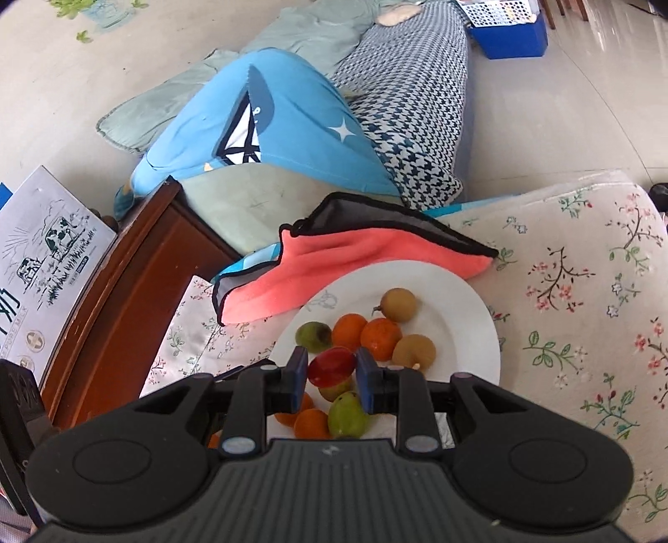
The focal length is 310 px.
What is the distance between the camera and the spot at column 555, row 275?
About 184 mm.
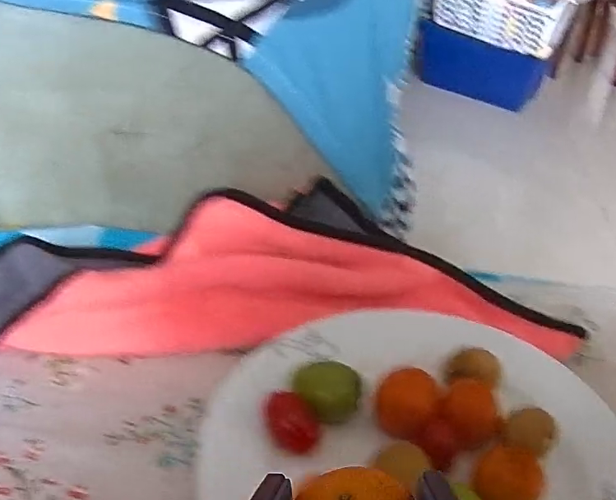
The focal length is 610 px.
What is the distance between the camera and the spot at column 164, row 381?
About 301 mm.
